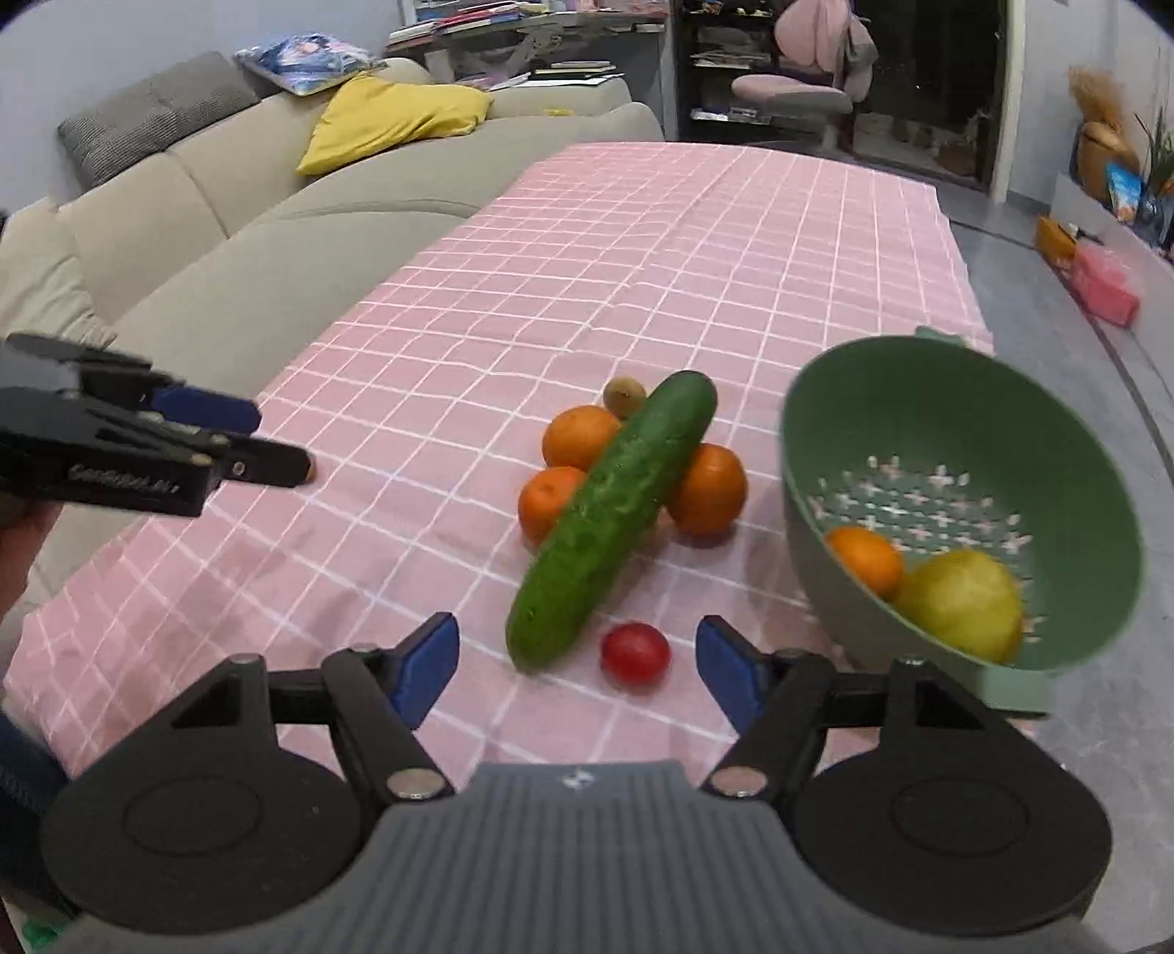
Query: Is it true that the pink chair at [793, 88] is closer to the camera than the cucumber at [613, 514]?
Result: No.
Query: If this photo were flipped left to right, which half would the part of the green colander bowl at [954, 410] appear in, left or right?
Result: Left.
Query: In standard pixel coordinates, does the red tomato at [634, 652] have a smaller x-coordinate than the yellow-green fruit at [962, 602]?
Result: Yes.
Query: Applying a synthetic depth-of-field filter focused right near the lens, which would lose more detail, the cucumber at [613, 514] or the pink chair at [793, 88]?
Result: The pink chair.
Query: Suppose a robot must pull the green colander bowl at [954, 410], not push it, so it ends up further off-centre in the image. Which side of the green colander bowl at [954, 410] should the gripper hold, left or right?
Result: Right.
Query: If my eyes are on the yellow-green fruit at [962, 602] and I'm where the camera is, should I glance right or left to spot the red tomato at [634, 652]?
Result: Left.
